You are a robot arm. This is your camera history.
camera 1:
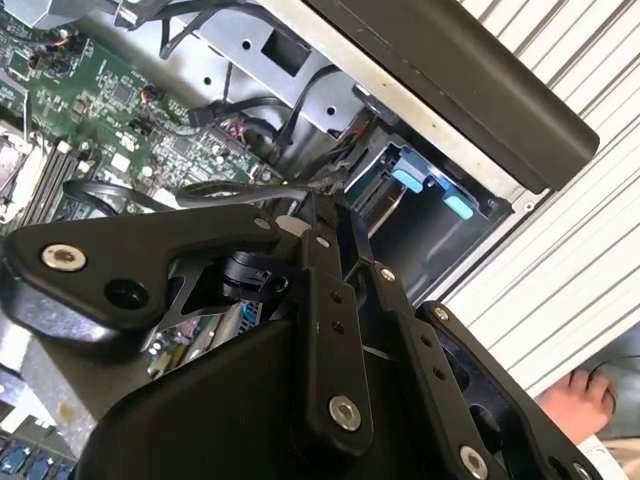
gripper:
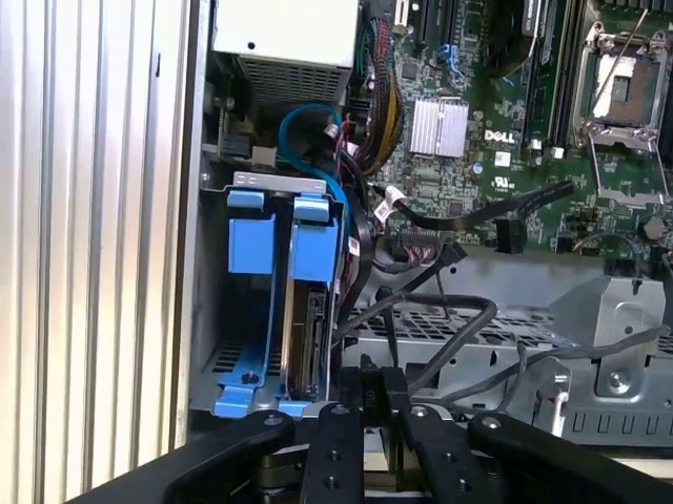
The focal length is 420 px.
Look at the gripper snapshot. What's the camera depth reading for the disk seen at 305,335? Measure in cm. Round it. Its depth is about 21 centimeters.
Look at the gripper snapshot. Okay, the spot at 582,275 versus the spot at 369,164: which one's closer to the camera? The spot at 369,164 is closest.
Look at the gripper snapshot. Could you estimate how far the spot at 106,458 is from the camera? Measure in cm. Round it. The camera is 36 centimeters from the spot at 106,458.
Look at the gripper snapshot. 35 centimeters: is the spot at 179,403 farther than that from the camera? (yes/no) No.
